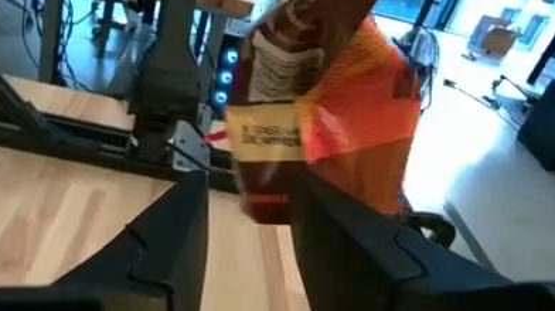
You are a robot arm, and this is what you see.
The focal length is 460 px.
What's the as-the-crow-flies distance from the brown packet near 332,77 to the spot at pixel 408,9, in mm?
About 4940 millimeters.
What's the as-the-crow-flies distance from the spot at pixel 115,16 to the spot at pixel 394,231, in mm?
About 3179 millimeters.
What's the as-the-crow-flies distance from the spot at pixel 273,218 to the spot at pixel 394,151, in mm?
About 35 millimeters.
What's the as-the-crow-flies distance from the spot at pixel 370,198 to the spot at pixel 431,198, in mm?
About 2452 millimeters.
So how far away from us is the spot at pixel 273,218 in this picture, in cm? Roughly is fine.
About 12 centimeters.
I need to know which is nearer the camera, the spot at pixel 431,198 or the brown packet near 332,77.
The brown packet near 332,77.
